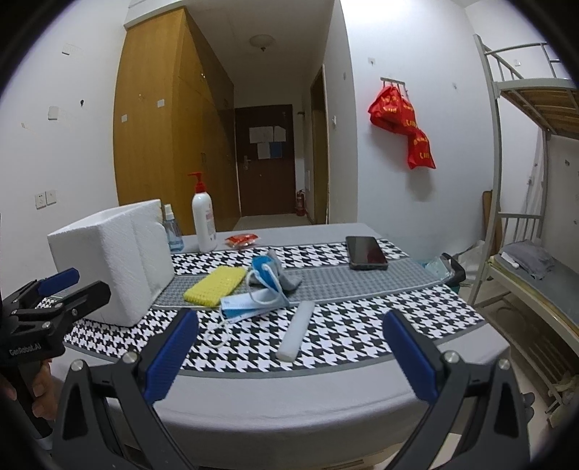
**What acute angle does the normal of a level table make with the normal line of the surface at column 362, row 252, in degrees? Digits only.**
1

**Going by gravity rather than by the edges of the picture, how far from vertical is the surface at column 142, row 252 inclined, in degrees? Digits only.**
1

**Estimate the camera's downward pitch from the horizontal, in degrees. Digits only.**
18

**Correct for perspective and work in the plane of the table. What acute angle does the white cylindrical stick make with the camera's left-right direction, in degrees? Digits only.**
72

